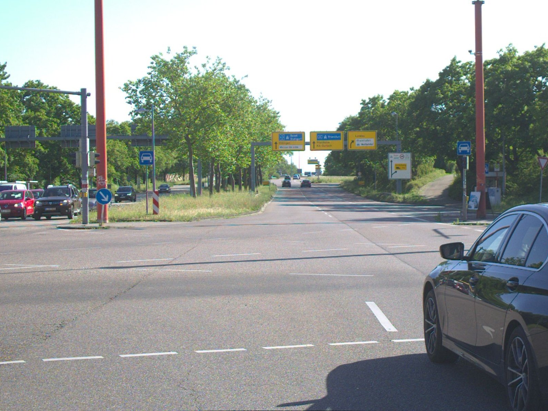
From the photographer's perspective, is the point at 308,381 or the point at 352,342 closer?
the point at 308,381

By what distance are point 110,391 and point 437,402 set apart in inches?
97.7

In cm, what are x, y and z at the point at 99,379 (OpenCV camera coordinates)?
(-142, 141, 956)

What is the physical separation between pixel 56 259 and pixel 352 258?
623 cm

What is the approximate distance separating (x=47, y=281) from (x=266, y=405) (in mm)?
11014

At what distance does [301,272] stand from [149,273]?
2672 millimetres

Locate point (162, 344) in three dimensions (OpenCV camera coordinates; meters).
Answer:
(-1.10, 1.37, 11.67)

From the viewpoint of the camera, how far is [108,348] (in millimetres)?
11369

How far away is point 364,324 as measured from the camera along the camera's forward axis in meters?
13.3

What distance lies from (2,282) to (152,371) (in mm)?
9168

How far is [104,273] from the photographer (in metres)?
20.3

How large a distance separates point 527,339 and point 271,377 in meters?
2.82

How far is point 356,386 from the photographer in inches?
368

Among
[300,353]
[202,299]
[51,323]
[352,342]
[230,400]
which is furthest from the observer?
[202,299]

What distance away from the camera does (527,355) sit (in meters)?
7.52

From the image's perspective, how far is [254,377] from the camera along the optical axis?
31.9 feet

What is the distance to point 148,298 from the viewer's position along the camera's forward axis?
15985 millimetres

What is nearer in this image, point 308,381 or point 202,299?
point 308,381

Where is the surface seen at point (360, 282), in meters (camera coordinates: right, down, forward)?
(1.35, 1.20, 18.41)

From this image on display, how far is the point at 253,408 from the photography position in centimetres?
840

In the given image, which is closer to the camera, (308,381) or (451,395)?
(451,395)

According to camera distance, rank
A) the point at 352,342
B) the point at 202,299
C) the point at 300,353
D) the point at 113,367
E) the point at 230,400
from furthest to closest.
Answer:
the point at 202,299 → the point at 352,342 → the point at 300,353 → the point at 113,367 → the point at 230,400

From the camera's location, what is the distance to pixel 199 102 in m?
79.3
